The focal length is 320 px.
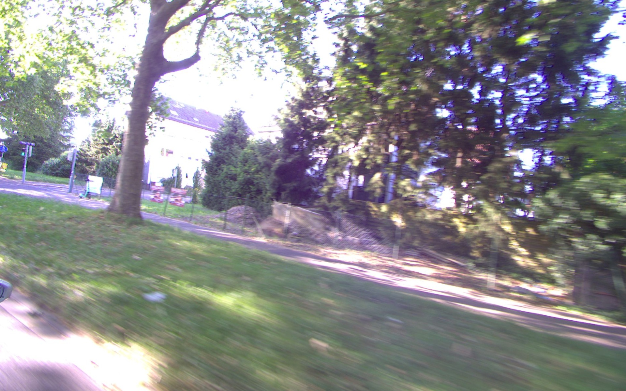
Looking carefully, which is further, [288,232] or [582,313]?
[288,232]

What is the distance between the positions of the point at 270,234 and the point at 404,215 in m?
6.04

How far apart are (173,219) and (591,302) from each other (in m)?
15.9

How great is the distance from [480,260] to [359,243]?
5348mm

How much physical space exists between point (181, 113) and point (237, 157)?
3165 cm

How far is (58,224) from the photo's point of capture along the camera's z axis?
7.67 m

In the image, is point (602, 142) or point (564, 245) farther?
point (564, 245)

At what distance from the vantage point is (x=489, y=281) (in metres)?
9.69

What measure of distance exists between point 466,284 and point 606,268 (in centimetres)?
322

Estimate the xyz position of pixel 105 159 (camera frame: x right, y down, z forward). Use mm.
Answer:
(-25026, -5128, 38484)

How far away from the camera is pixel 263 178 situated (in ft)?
60.1

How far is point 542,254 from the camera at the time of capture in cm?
1090

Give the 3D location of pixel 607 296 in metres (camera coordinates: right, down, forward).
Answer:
(7.25, 2.20, 7.97)

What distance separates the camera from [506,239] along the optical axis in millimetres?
11660

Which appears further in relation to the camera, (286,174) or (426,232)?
(286,174)

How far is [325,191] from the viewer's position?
16120 millimetres

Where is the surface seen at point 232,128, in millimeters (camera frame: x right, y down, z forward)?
(-6446, -5781, 25445)

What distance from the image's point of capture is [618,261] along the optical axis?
25.8 feet

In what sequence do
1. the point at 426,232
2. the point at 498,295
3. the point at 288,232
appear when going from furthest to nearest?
the point at 288,232 > the point at 426,232 > the point at 498,295

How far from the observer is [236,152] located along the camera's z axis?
2467cm

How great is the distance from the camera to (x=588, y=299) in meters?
8.08

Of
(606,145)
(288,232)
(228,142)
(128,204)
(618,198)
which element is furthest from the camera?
(228,142)

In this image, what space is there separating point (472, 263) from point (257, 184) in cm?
1437
